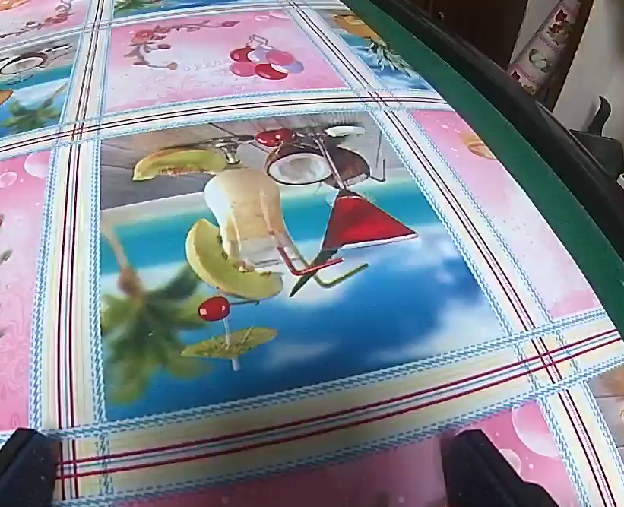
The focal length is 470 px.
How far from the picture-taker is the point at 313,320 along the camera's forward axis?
0.136m

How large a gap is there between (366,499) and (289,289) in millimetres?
66

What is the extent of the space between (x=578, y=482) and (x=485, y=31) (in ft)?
4.802

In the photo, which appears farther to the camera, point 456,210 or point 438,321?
point 456,210

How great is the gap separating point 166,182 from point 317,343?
86 millimetres

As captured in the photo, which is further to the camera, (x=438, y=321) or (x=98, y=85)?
(x=98, y=85)

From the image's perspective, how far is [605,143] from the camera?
3.531 ft

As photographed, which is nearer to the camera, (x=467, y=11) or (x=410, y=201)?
(x=410, y=201)

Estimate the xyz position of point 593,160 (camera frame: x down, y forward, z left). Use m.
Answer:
(-0.048, 0.200, -0.141)

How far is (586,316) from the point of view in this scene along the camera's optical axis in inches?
5.87

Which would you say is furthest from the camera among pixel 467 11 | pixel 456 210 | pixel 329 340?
pixel 467 11

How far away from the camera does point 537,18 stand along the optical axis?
4.090 ft

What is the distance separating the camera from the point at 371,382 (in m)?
0.124

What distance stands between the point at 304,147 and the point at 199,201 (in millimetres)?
53

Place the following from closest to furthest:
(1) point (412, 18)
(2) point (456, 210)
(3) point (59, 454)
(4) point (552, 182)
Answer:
(3) point (59, 454) < (2) point (456, 210) < (4) point (552, 182) < (1) point (412, 18)

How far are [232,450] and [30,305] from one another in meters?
0.079

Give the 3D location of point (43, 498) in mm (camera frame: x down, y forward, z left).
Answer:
(57, 86, 62)

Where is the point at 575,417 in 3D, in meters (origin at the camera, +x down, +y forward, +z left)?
(0.048, 0.122, -0.083)

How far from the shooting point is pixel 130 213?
157 millimetres

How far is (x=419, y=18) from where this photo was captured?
0.297 metres

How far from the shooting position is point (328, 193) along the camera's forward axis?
0.174 metres

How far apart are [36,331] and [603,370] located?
0.184 meters

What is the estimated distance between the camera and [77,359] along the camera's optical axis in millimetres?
118
